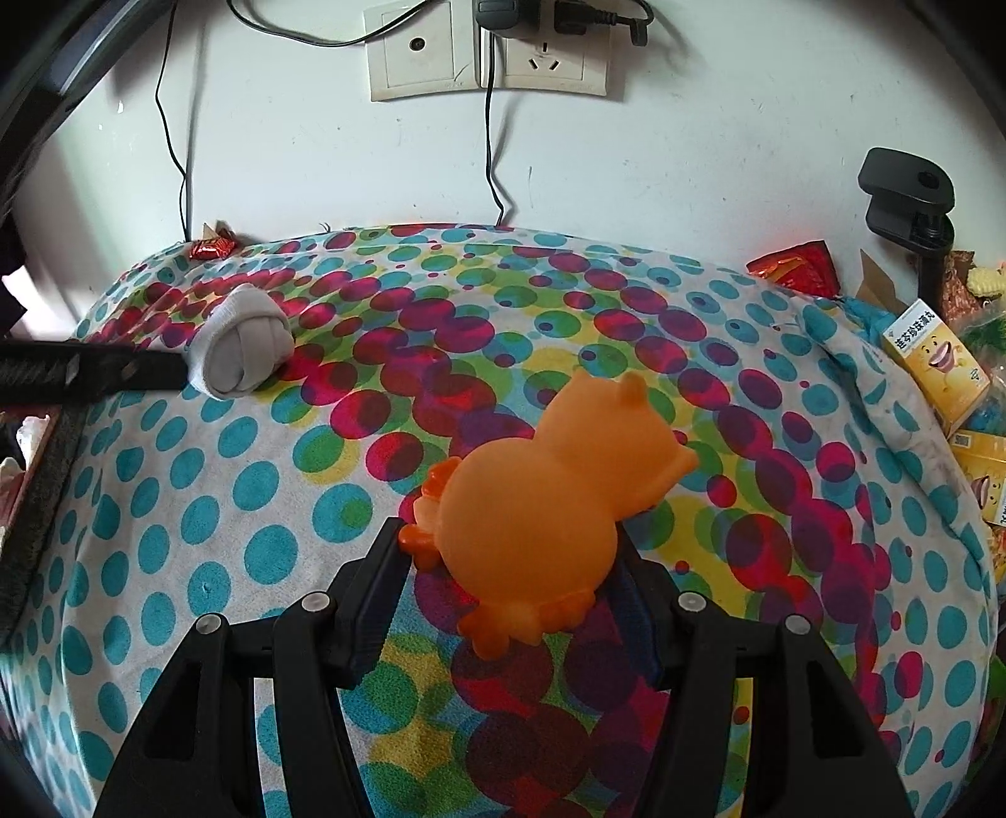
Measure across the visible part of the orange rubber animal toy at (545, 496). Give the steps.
Physical size ≈ 4.4 cm
Endpoints: (506, 439), (602, 581)
Size in pixels = √((602 - 506)² + (581 - 439)²) = 171 px
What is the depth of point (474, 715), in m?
0.091
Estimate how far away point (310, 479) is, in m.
0.143
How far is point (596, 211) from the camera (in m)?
0.254
